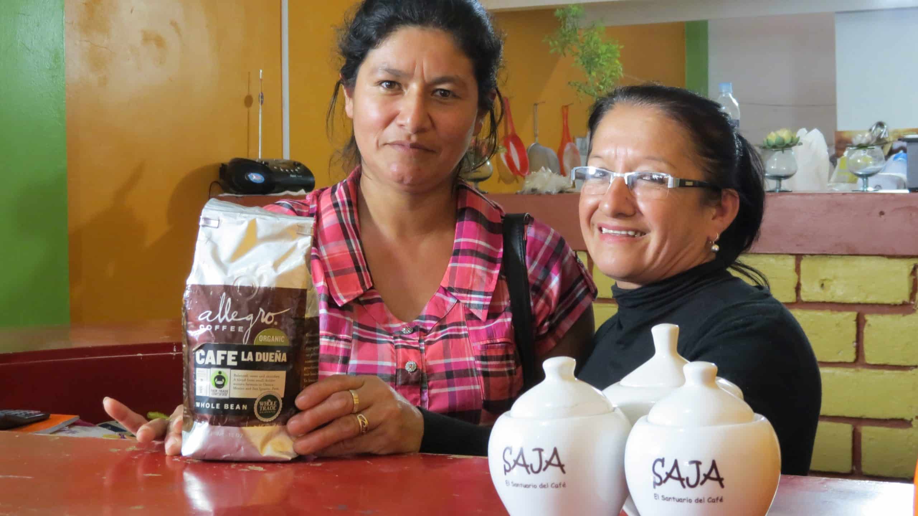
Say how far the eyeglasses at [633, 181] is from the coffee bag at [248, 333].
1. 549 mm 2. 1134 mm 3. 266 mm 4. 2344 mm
1.
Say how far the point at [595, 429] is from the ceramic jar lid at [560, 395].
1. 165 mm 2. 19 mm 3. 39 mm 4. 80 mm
3.
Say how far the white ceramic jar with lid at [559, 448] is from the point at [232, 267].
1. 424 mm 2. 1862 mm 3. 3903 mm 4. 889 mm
1.
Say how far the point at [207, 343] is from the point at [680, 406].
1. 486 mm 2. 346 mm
1.
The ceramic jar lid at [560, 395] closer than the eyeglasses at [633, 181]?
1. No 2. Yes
2.
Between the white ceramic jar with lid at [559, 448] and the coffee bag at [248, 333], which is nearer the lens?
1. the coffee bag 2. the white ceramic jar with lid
2.
